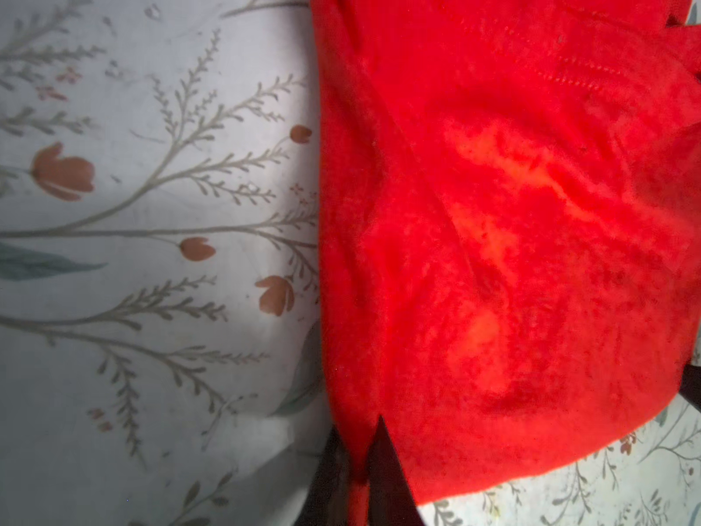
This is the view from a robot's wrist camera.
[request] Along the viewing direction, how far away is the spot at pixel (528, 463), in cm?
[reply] 10.6 centimetres.
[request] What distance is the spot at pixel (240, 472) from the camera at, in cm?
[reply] 8.5 centimetres.
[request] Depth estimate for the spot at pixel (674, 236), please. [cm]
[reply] 13.5 centimetres.
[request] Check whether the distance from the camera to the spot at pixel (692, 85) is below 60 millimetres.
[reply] No.
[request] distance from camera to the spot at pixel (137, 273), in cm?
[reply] 7.5 centimetres.
